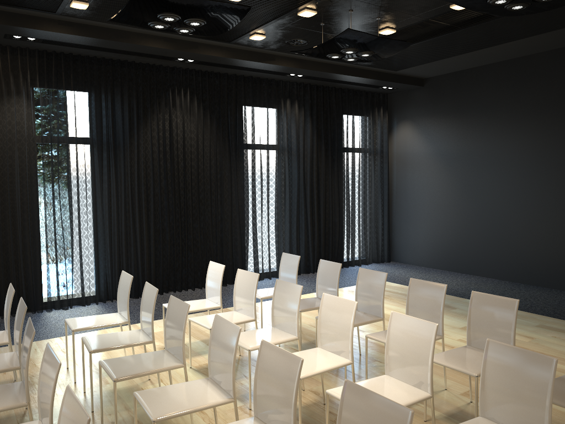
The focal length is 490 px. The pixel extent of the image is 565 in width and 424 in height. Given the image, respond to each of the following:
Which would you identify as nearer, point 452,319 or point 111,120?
point 452,319

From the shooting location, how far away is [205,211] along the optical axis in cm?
793

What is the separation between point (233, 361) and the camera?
284 cm

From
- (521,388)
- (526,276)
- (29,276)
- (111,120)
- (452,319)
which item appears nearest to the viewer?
(521,388)

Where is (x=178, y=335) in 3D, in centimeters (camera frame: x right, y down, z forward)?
(-74, 88, 347)

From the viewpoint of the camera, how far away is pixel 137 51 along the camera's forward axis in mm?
6660

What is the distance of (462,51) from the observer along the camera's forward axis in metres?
7.50

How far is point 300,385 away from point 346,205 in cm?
654

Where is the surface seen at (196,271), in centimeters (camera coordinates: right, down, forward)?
(-138, 95, 782)

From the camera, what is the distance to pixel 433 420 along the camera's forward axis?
9.48ft

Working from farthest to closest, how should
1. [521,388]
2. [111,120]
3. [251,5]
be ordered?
[111,120], [251,5], [521,388]

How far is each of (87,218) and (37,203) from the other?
66 cm

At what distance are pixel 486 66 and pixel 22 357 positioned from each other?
810 cm

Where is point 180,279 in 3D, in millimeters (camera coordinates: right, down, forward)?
(-1585, 1038, 7576)

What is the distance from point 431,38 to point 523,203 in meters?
3.13

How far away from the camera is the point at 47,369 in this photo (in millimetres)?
2491

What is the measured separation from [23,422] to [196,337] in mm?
2110

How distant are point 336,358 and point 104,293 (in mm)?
4528

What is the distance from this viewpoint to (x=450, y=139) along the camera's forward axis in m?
9.03

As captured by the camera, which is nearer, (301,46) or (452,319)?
(452,319)

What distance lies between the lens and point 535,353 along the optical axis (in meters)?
2.39

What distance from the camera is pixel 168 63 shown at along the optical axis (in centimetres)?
736
